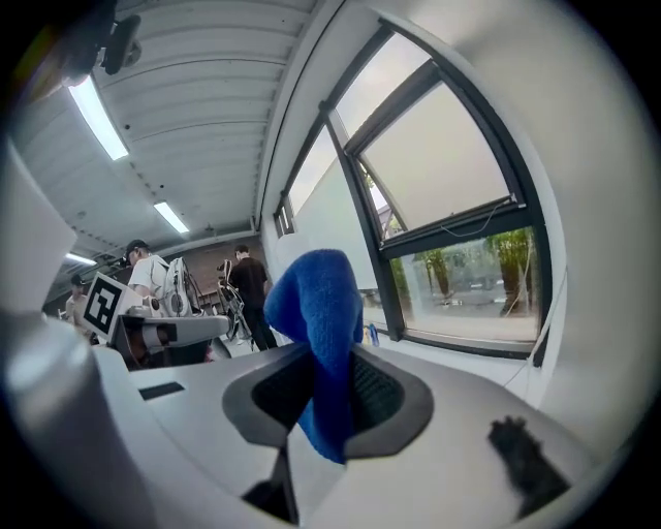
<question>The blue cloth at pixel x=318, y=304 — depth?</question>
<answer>That's 9.3 cm.</answer>
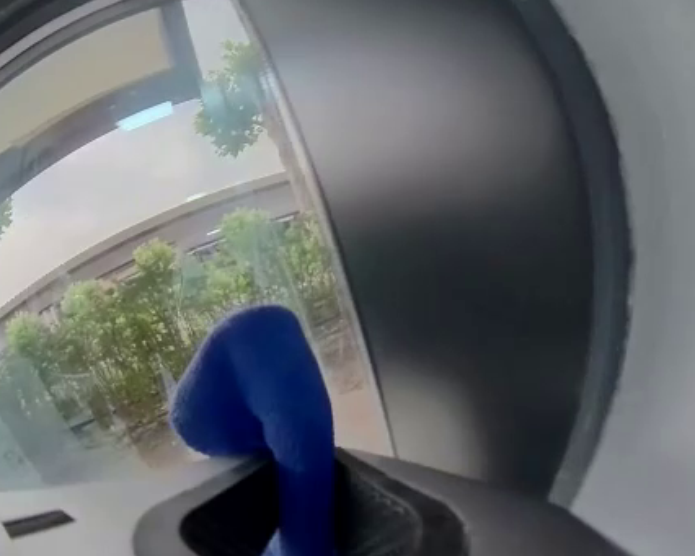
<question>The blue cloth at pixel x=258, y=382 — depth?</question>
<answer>That's 8.5 cm.</answer>
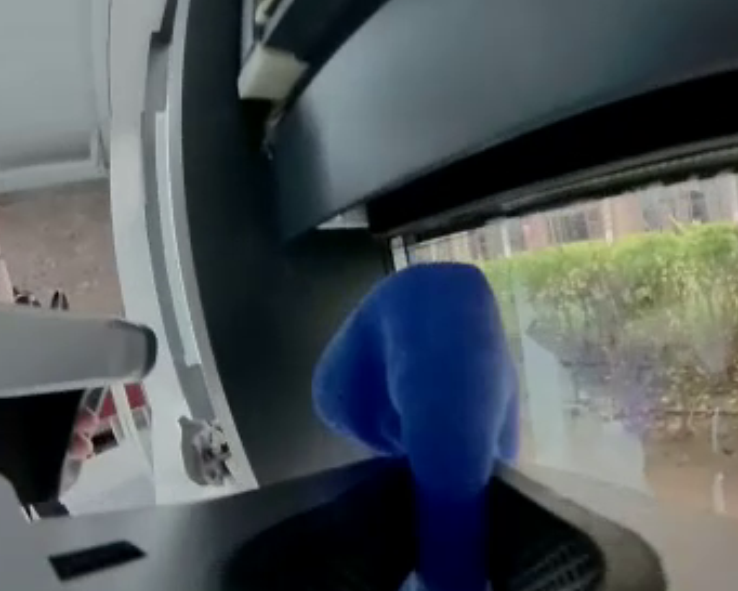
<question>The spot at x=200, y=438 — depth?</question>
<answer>That's 115.1 cm.</answer>
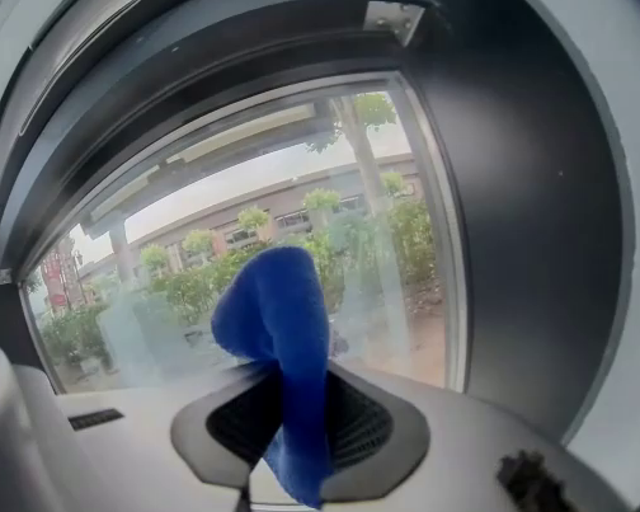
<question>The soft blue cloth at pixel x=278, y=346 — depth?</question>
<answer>That's 8.6 cm.</answer>
